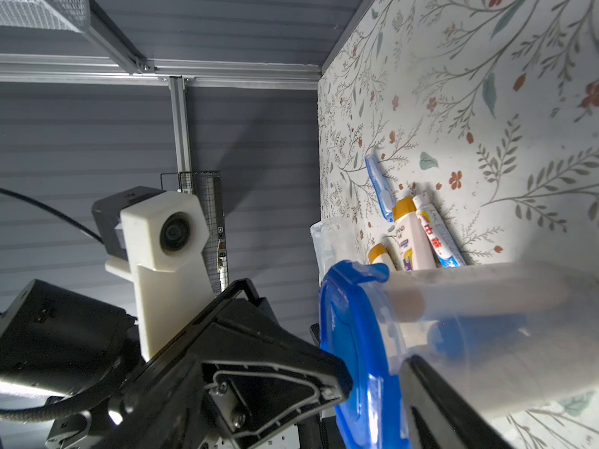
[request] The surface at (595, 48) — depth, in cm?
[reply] 13.8
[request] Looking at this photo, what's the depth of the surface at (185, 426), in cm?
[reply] 8.5
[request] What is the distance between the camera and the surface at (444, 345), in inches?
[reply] 4.7
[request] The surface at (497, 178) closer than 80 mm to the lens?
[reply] no
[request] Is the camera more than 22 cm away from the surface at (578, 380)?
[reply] no
